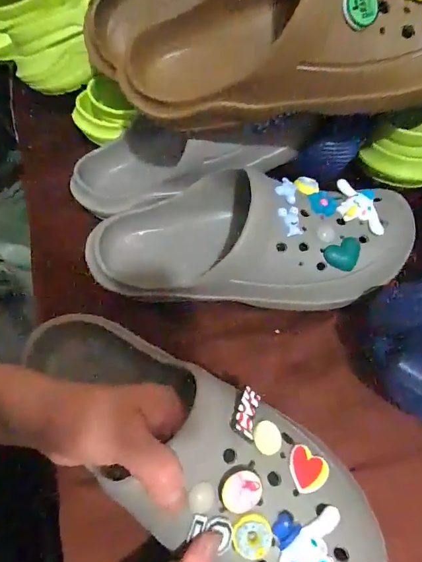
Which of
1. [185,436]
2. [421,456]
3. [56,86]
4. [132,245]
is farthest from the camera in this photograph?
[56,86]

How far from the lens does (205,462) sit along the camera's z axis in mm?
241

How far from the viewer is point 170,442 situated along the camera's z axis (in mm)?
230

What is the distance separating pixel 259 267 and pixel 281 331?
0.072 metres

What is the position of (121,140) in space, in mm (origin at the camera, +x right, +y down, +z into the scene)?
(-95, -150, 429)

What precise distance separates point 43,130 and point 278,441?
716 mm

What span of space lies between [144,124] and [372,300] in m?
0.285

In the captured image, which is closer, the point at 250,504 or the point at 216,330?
the point at 250,504

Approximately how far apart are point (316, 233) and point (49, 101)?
1.895 feet

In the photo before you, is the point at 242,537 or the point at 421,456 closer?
the point at 242,537

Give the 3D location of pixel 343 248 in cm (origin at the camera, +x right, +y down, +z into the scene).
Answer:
(11.2, -2.8, 33.5)

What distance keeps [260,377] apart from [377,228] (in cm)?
16.5

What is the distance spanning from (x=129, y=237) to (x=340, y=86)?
0.226 m

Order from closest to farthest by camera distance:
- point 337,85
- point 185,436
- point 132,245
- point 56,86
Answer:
1. point 185,436
2. point 337,85
3. point 132,245
4. point 56,86

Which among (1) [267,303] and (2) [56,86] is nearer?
(1) [267,303]

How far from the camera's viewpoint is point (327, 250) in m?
0.332

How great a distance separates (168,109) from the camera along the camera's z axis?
30.2 cm

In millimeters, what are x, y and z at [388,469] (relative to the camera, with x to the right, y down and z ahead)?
(139, 147, 312)

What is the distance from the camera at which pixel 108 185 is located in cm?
41.0

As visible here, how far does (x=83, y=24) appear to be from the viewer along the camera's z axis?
0.400 meters

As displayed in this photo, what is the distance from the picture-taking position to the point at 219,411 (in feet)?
0.806

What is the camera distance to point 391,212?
34.7 centimetres

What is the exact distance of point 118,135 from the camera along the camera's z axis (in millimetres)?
434
